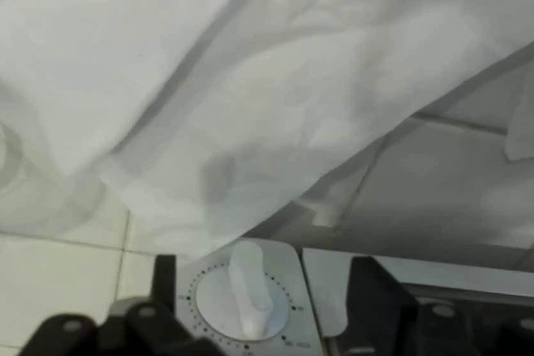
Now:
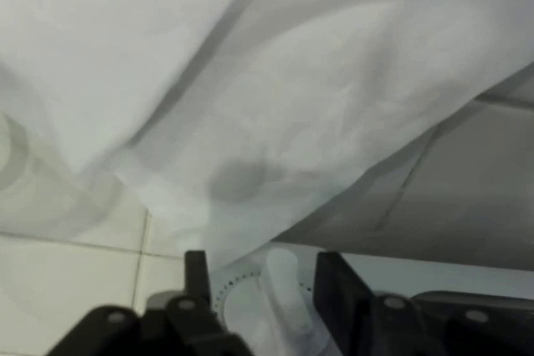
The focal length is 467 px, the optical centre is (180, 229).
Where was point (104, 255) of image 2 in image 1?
[90, 252]
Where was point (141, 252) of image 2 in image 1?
[123, 249]
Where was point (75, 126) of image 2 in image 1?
[66, 136]
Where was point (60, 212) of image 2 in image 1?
[49, 212]
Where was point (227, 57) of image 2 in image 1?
[200, 77]
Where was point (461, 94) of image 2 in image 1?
[398, 113]
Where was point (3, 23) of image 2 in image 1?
[3, 45]
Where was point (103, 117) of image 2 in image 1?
[91, 128]
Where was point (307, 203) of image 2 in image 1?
[270, 205]
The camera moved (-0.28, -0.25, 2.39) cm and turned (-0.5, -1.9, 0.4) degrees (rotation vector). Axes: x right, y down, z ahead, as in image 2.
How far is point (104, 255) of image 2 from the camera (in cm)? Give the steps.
In image 1: (90, 252)
Lens distortion: small
With the camera's turn undone = (90, 252) rotated by (0.5, 1.9, -0.4) degrees = (106, 248)
Disparity in y = 248 - 255 = -7 px, too small to triangulate
Depth ≈ 24.8 cm
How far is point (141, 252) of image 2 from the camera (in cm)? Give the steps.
In image 1: (123, 249)
Lens distortion: small
With the camera's turn undone = (123, 249) rotated by (0.5, 1.9, -0.4) degrees = (139, 245)
Disparity in y = 245 - 252 = -7 px, too small to triangulate
Depth ≈ 24.6 cm
